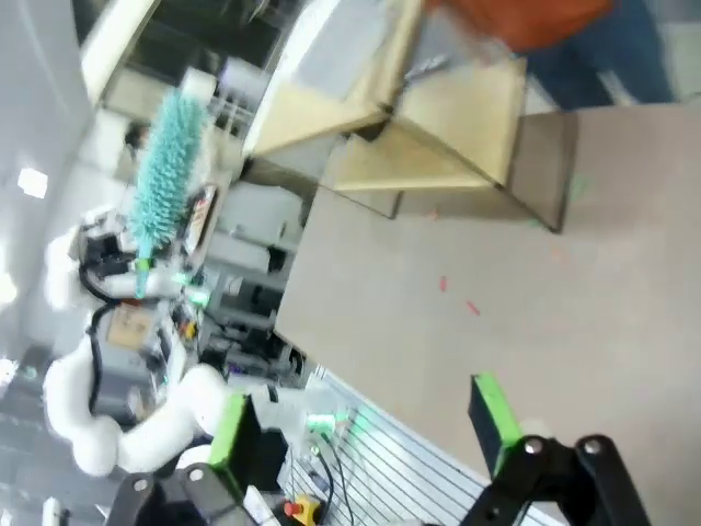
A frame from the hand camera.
distance from camera to the shelf at (x=438, y=121) - 0.556 m
spatial distance the shelf at (x=438, y=121) to pixel (x=364, y=431) - 0.738 m
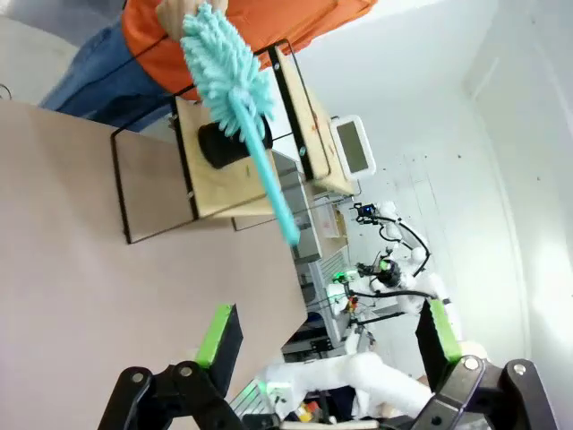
distance from camera to pixel (x=537, y=231) - 2.551 m
spatial distance pixel (x=390, y=288) to pixel (x=432, y=411) - 1.134 m
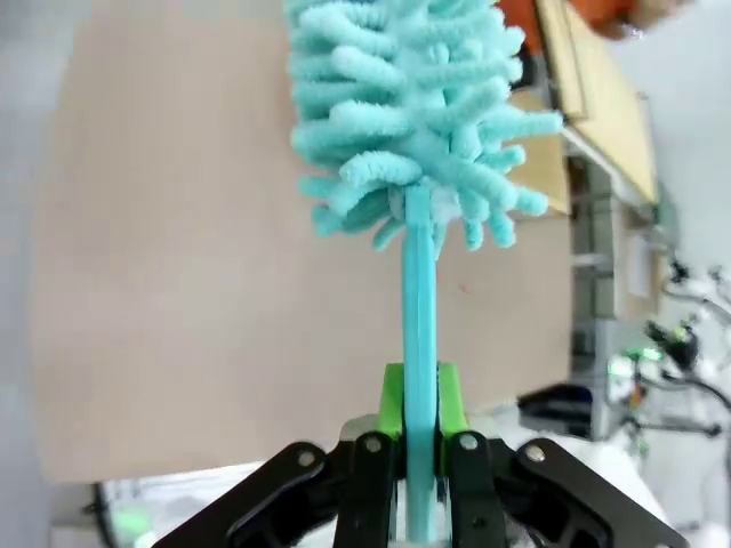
distance from camera to pixel (x=503, y=41) - 0.121 m
spatial distance the fluffy turquoise microfibre duster at (x=407, y=103) to pixel (x=503, y=41) - 0.045 m
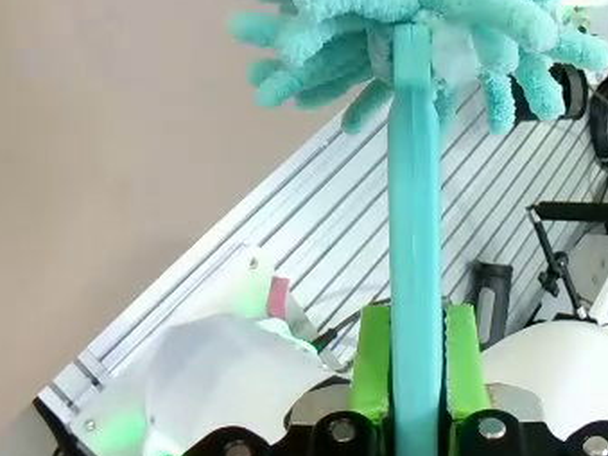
distance from camera to pixel (x=348, y=440) - 0.105 m
spatial distance pixel (x=305, y=201) to pixel (x=119, y=223) - 0.291 m
